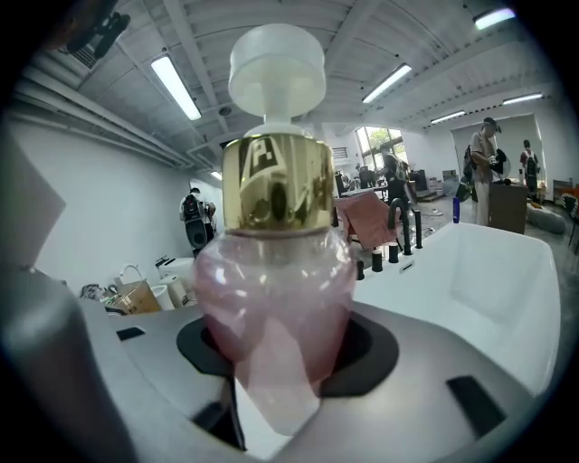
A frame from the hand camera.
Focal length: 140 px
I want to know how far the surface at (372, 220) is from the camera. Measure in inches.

49.6

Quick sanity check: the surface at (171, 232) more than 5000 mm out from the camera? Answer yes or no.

no

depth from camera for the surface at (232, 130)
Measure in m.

2.498

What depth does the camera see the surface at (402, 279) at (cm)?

51.7

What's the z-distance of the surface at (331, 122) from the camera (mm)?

2895

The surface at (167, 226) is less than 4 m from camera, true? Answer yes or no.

yes

